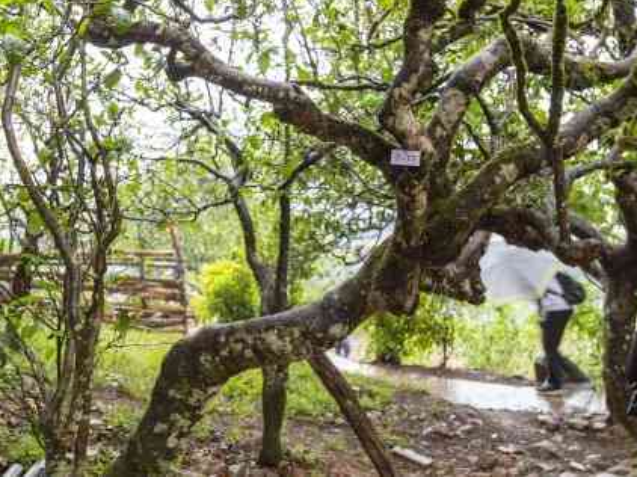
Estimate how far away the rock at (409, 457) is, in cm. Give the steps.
Endpoints: (392, 448), (431, 465)
Real size ≈ 36.0 cm
Size in pixels = √((431 − 392)² + (465 − 448)²) = 43 px
Focal length ≈ 720 px
Depth = focal length × real size ÷ size in pixels = 720 × 36.0 ÷ 43 = 602.8 cm
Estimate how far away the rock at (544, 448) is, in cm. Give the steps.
Endpoints: (529, 447), (561, 451)
Real size ≈ 29.5 cm
Size in pixels = √((561 − 529)² + (451 − 447)²) = 32 px
Depth = focal length × real size ÷ size in pixels = 720 × 29.5 ÷ 32 = 663.8 cm
